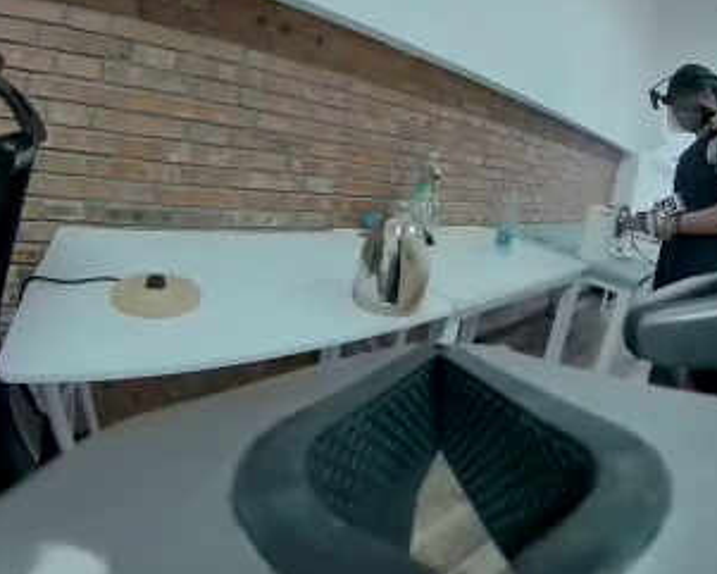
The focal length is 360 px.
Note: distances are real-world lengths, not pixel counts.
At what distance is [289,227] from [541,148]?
1560mm

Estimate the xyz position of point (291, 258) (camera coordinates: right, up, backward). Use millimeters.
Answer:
(-175, 71, -973)

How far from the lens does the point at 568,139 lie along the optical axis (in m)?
1.952

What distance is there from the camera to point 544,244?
4.891 feet

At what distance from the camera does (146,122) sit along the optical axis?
2.769ft

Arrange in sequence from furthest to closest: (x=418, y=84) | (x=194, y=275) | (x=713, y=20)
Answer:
(x=713, y=20)
(x=418, y=84)
(x=194, y=275)

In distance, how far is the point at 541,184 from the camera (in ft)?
6.383

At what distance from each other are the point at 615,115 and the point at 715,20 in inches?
66.12

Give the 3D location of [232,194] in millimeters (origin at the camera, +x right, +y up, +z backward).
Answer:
(-379, 256, -1047)

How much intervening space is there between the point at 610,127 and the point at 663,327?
2.735 m

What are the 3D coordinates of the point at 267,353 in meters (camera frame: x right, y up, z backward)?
(-0.141, -0.106, -0.597)

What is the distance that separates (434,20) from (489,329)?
6.384ft

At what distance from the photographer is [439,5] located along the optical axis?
96.4 centimetres

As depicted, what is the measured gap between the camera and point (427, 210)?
1.259 m

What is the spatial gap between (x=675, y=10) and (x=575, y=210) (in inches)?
94.19

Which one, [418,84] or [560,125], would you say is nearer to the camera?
[418,84]

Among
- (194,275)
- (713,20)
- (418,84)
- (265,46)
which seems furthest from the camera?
(713,20)

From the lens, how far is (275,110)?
0.998m

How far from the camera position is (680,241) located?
3.109 feet

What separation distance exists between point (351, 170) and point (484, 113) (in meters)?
0.759

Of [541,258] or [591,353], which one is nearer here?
[541,258]

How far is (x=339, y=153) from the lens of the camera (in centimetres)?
117.0

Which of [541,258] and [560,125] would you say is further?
[560,125]
